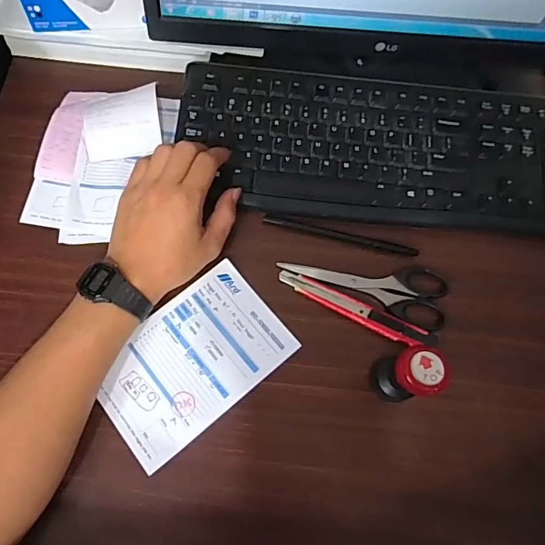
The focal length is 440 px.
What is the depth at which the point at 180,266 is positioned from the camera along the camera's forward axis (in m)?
0.369

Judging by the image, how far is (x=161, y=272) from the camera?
1.188 ft

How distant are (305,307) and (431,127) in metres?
0.222

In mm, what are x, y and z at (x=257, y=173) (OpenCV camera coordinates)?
(-15, -97, 429)

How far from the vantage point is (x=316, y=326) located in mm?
405

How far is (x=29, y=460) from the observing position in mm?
288

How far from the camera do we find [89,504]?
33.5cm

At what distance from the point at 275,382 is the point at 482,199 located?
26.3cm

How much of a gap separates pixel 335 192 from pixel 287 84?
4.90 inches

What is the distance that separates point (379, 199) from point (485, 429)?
0.219 m

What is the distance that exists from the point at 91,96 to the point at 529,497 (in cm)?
54.9

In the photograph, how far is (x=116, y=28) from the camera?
43.2cm

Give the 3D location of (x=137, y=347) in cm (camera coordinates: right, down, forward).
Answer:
(-11.9, 6.5, 37.9)

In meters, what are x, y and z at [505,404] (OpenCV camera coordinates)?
(0.195, 0.112, 0.401)

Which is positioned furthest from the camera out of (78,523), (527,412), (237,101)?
(237,101)

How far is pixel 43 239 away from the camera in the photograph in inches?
15.79

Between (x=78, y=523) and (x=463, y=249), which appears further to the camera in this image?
(x=463, y=249)

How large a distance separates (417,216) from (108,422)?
335mm

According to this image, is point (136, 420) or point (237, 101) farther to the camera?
point (237, 101)

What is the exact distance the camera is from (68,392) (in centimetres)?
31.0

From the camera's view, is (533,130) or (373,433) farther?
(533,130)

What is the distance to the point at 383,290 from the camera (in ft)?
1.370

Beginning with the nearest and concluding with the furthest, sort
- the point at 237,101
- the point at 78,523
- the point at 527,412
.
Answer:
the point at 78,523 → the point at 527,412 → the point at 237,101
